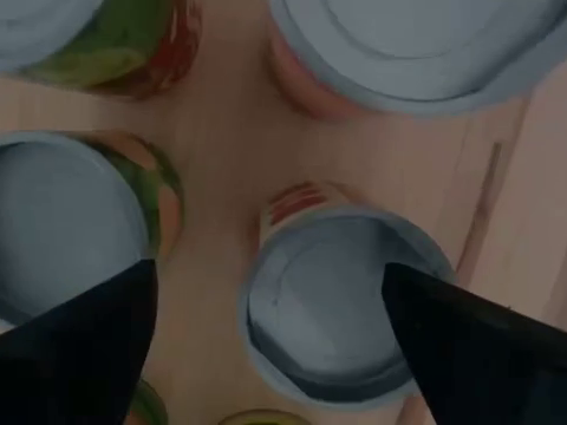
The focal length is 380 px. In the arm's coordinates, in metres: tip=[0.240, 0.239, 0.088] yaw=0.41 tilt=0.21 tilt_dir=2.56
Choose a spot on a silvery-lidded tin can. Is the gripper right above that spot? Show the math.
Silvery-lidded tin can: pixel (339, 300)
Where the gripper would land: (282, 274)
Error right in the picture ≈ 0.018 m
Error up in the picture ≈ -0.009 m
Picture right, in the arm's axes = (cos(yaw), sin(yaw)) = (cos(0.41), sin(0.41)) = (0.917, 0.399)
Picture up, in the arm's axes = (-sin(yaw), cos(yaw)) = (-0.399, 0.917)
Move = error right · picture right + error up · picture up = 0.018 · (0.917, 0.399) + (-0.009) · (-0.399, 0.917) = (0.020, -0.001) m
New position = tip + move = (0.240, 0.239) + (0.020, -0.001) = (0.260, 0.238) m
Length of the move = √(0.020² + (-0.001)²) = 0.02002 m
Lined up (within 0.02 m)? 0.02002 ≥ 0.02, so no
